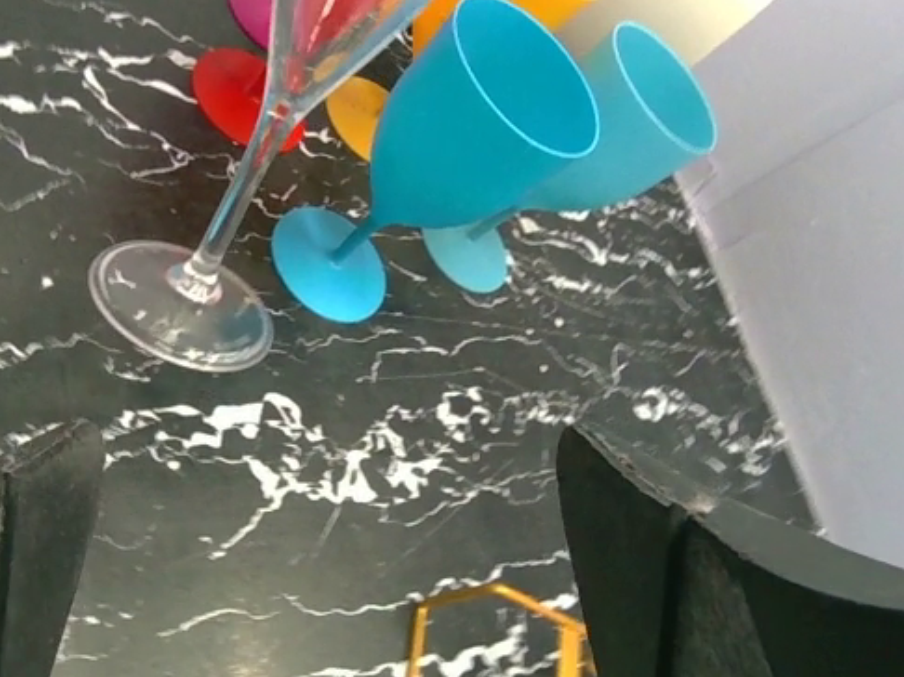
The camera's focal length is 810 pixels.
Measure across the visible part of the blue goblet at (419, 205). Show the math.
Physical size ≈ 18.2 cm
Opposite edges: (327, 317), (556, 40)
Size in pixels = √((556 - 327)² + (317 - 40)²) = 359 px
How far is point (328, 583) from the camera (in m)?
0.371
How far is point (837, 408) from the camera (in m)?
0.669
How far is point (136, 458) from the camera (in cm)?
34.4
